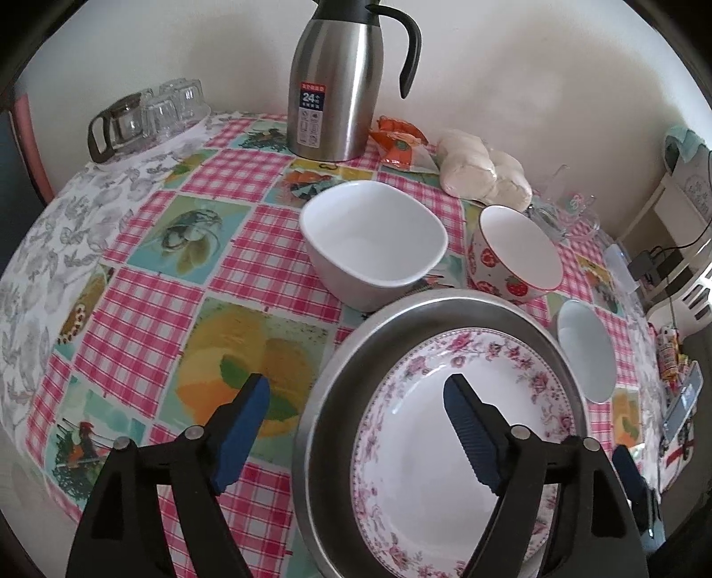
- Locate a steel thermos jug and estimate the distance from the camera (inches).
- (334, 85), 10.1 inches
- Which sits in front relative to the camera, the wide steel pan at pixel (338, 400) or pixel (145, 383)?
- Closer: the wide steel pan at pixel (338, 400)
- How far is the strawberry-print bowl from where the picture was taken in inches?
- 10.8 inches.
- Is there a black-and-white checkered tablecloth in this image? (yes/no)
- No
